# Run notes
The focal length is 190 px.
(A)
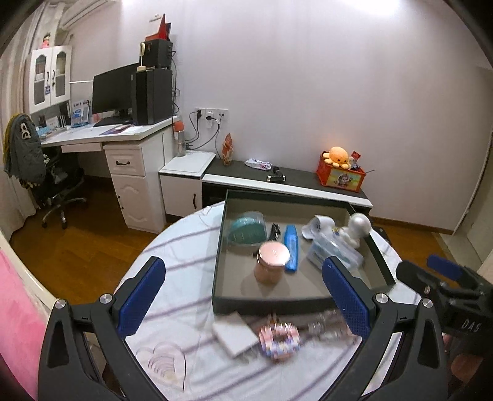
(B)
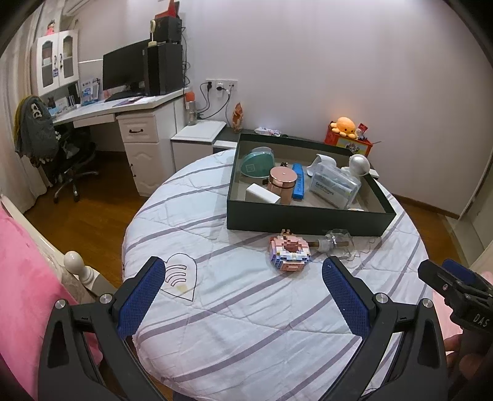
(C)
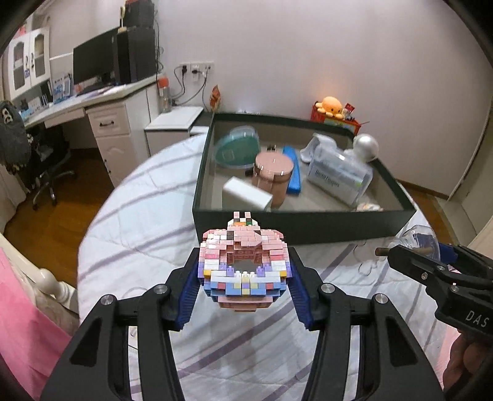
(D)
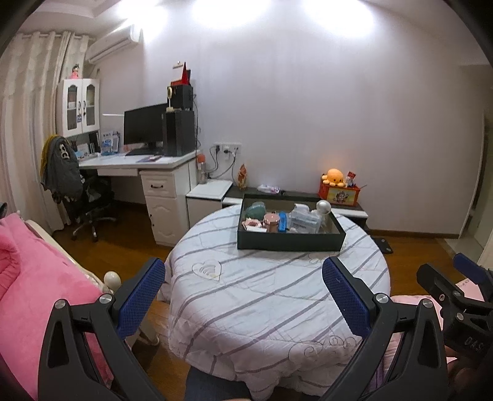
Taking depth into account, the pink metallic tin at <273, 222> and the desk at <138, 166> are 119 centimetres apart.
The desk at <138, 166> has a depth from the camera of 125 centimetres.
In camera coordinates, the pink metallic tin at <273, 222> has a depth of 49 centimetres.
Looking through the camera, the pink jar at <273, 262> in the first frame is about 24 centimetres away.
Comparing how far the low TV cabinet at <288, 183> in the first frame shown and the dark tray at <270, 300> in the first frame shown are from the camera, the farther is the low TV cabinet.
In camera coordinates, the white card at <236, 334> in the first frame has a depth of 19 centimetres.
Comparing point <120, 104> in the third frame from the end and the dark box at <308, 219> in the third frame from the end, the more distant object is point <120, 104> in the third frame from the end.
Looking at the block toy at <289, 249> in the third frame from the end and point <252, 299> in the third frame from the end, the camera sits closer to point <252, 299> in the third frame from the end.
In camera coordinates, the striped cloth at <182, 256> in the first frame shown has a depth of 30 centimetres.
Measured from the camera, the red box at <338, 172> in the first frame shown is 117 centimetres away.
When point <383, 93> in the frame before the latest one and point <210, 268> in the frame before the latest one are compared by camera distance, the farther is point <383, 93> in the frame before the latest one.
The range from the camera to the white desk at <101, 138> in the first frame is 87 centimetres.
